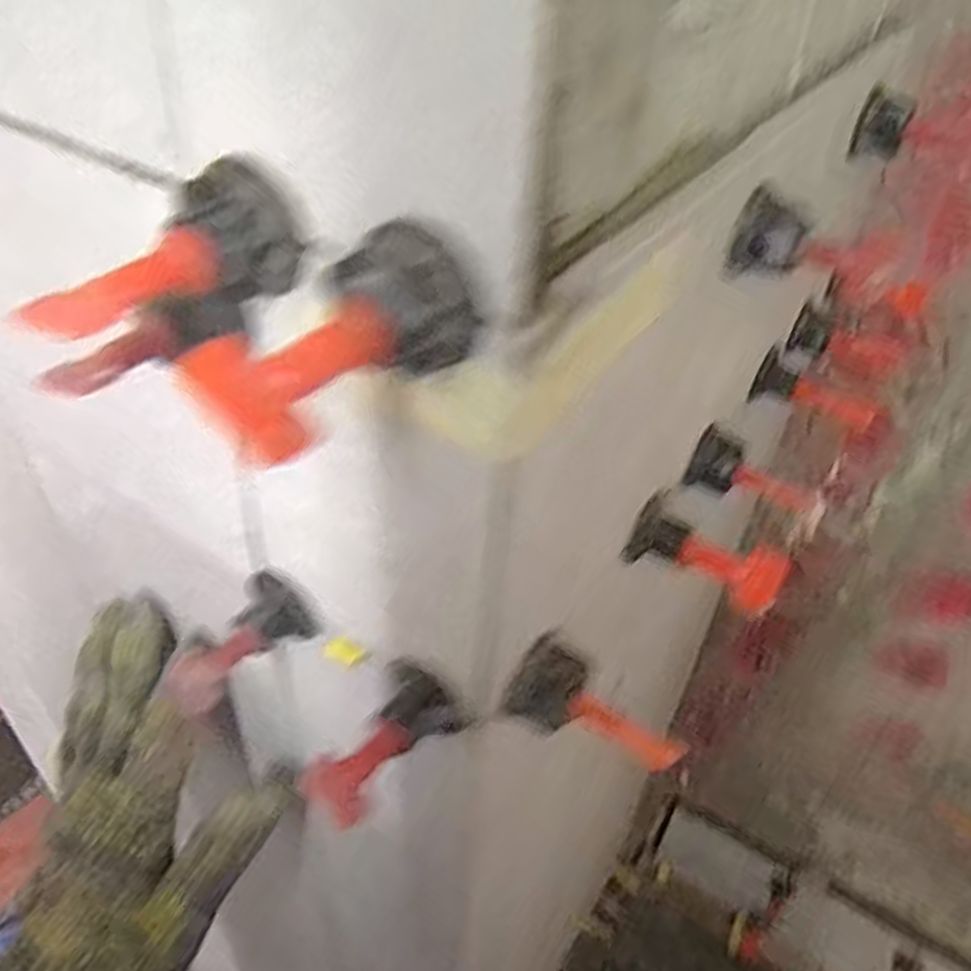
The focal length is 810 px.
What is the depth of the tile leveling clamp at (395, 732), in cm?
25.7
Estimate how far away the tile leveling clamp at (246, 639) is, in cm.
28.8
